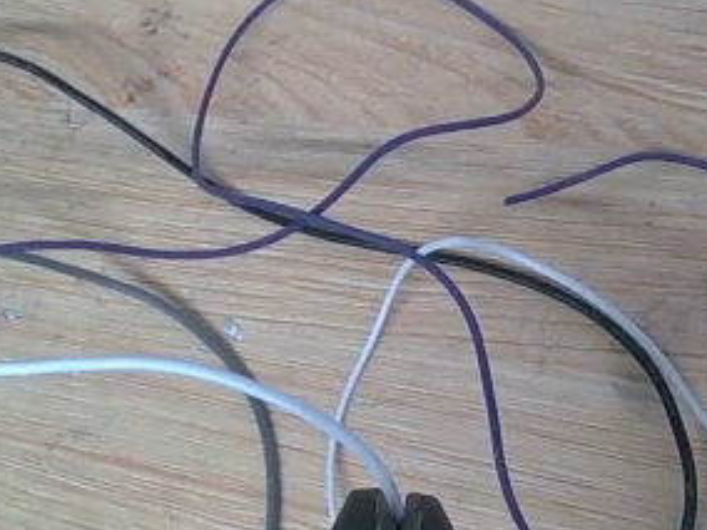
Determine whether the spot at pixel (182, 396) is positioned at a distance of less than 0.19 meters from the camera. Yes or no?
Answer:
No
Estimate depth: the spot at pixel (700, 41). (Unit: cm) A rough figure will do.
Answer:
Approx. 23 centimeters
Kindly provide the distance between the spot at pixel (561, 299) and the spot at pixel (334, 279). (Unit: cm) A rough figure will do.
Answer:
Approx. 6 centimeters
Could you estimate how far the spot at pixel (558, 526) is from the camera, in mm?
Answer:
Approx. 215 millimeters
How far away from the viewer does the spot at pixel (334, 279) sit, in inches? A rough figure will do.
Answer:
Approx. 10 inches
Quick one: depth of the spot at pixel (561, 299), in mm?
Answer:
Approx. 227 millimeters
